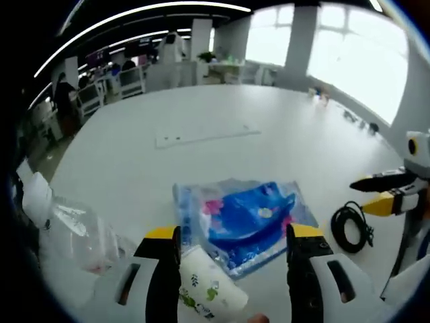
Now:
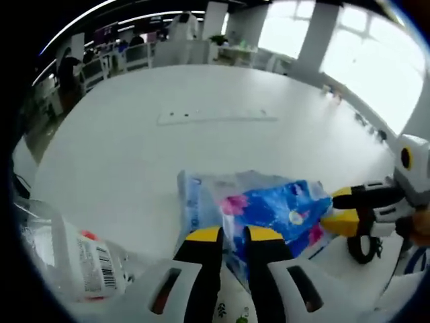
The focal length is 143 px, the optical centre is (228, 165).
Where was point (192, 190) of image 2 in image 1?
[184, 197]
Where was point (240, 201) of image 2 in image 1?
[217, 203]
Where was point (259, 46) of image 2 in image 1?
[246, 58]
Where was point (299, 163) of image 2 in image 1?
[278, 168]
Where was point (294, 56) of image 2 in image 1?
[281, 63]
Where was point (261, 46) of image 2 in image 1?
[248, 58]
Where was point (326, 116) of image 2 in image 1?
[310, 120]
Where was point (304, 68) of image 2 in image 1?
[291, 74]
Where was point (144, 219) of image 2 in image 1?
[149, 223]
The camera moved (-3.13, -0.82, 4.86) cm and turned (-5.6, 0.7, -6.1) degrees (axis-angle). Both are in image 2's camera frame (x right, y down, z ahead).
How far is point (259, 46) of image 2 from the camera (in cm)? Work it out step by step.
Match in image 1: (246, 58)
Lens distortion: too large to triangulate
Depth ≈ 285.8 cm
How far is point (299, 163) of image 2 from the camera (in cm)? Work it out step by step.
Match in image 1: (278, 168)
Lens distortion: too large to triangulate
Depth ≈ 25.3 cm
